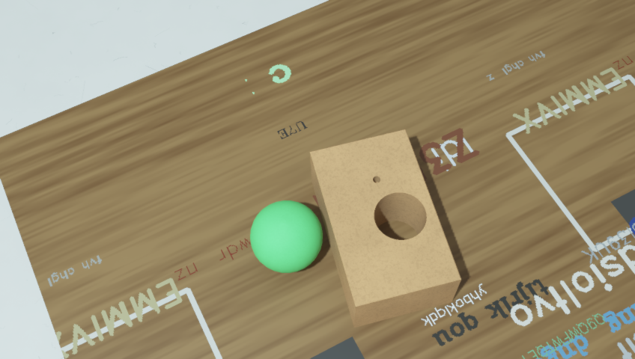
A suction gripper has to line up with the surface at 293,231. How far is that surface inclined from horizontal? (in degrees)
21°.
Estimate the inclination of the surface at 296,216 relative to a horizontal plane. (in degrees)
23°.
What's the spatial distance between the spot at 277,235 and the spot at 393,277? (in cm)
7 centimetres.
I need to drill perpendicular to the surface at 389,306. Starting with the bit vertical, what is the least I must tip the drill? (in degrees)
90°.
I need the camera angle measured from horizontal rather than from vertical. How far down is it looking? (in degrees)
62°.
